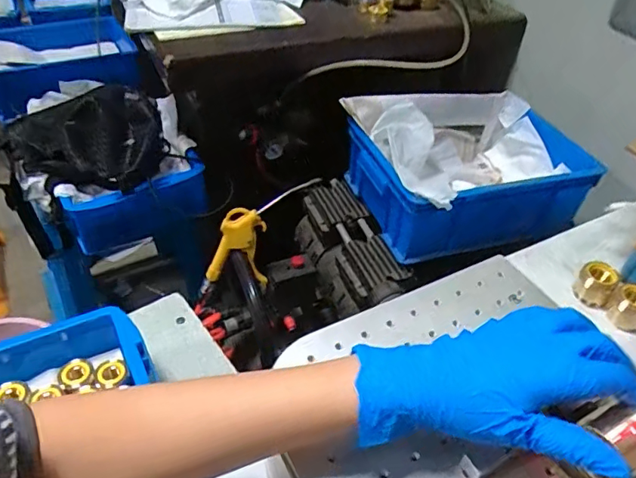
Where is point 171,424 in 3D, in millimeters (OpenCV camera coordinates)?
(-85, 107, 293)

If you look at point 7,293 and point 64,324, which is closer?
point 64,324

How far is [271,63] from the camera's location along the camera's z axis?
2.762 ft

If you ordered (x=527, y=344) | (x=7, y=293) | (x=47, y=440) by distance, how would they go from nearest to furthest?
(x=47, y=440)
(x=527, y=344)
(x=7, y=293)

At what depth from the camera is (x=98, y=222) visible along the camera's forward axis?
866mm

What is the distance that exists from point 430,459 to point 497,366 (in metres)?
0.084

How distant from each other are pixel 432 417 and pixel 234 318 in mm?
602

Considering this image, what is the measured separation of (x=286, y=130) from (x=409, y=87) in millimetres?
237

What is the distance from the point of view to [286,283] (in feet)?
2.805

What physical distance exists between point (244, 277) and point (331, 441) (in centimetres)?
51.6

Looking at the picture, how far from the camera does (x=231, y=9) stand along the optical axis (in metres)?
0.839

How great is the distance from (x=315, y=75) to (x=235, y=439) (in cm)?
67.4

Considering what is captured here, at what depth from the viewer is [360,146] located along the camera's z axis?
823mm

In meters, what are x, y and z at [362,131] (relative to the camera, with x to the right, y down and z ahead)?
(0.071, -0.173, 0.820)

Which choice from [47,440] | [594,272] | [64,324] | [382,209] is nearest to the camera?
[47,440]

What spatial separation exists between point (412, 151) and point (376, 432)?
576 millimetres

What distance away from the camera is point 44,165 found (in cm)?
82.9

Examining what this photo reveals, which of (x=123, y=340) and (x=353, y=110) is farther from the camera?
(x=353, y=110)

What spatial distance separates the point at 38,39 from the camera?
1285mm

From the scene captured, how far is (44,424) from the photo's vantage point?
28.7 centimetres

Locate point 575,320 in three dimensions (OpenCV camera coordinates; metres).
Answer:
(0.170, 0.054, 0.334)

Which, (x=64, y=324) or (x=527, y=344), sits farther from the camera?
(x=64, y=324)

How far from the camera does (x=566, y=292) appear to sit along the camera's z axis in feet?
1.553
